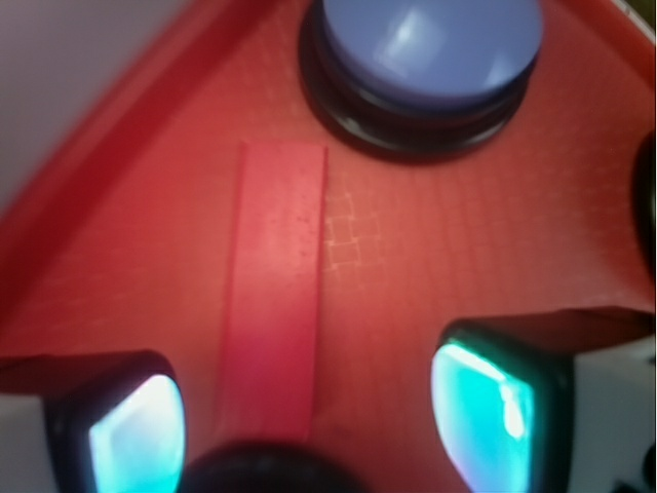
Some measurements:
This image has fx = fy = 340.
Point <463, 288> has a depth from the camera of 5.2 inches.
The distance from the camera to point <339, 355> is 5.1 inches.
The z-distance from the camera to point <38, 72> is 5.8 inches.
